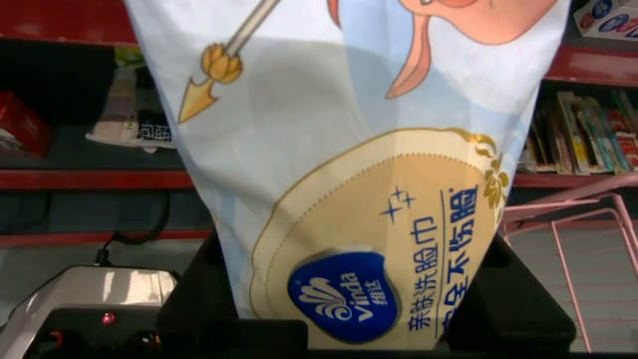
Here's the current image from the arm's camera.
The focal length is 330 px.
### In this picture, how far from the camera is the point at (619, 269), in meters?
Close to 1.297 m.

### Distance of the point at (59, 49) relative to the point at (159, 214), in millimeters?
Somewhere around 502 mm.

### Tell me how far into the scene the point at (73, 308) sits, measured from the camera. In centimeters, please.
Roughly 81.8 cm from the viewpoint.

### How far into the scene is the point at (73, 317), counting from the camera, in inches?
That's 32.0 in.

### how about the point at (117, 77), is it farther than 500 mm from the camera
Yes.

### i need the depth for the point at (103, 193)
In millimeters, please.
Maybe 975 mm.

